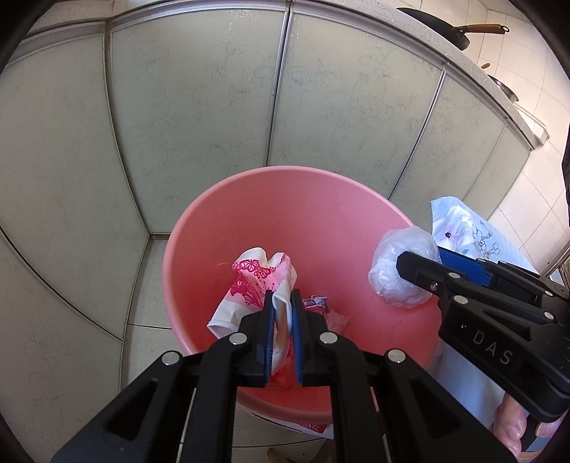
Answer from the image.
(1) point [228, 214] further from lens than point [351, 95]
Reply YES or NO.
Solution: NO
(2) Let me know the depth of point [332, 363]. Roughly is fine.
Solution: Depth: 0.07 m.
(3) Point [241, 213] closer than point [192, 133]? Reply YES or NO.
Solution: YES
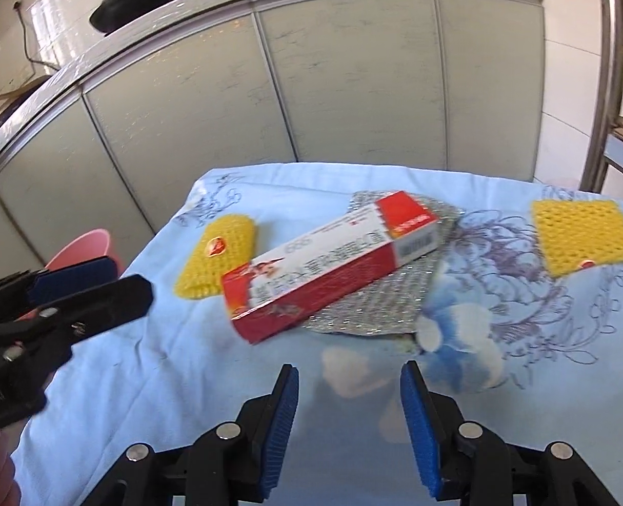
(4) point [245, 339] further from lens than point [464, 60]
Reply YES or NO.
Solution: NO
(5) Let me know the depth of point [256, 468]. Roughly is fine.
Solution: Depth: 0.06 m.
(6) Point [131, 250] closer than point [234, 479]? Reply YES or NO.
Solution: NO
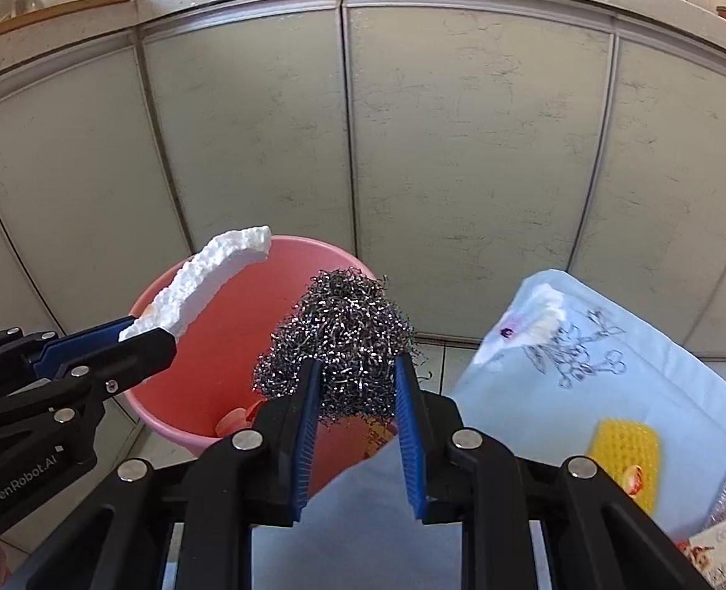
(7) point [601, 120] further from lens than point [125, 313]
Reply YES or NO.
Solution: NO
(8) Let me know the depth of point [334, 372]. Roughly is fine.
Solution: Depth: 0.12 m.
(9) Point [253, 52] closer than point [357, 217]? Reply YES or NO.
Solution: YES
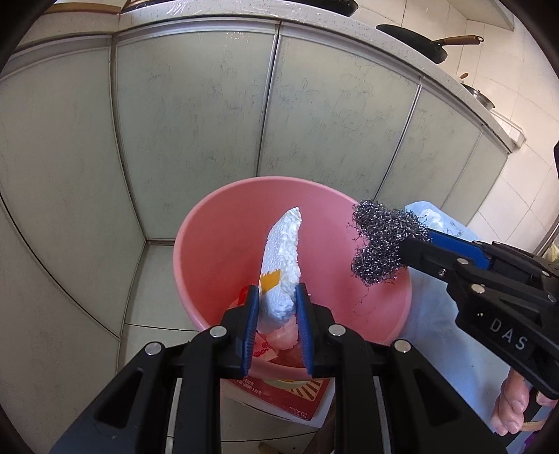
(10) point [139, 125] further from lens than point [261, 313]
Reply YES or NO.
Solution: YES
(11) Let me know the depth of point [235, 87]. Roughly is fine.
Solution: Depth: 0.38 m.
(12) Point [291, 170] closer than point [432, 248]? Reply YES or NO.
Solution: NO
